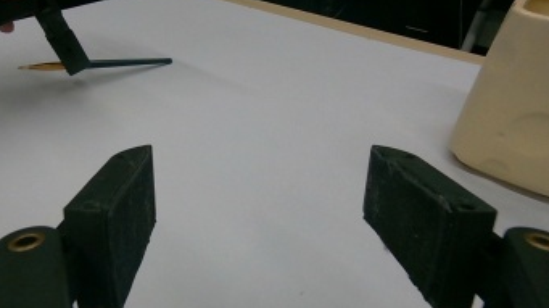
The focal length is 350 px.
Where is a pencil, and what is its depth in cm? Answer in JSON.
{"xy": [134, 62], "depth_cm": 37.5}
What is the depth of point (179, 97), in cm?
33.4
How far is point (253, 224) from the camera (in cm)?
21.4
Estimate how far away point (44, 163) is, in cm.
25.7
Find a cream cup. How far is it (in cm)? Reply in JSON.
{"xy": [519, 99], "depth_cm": 20.6}
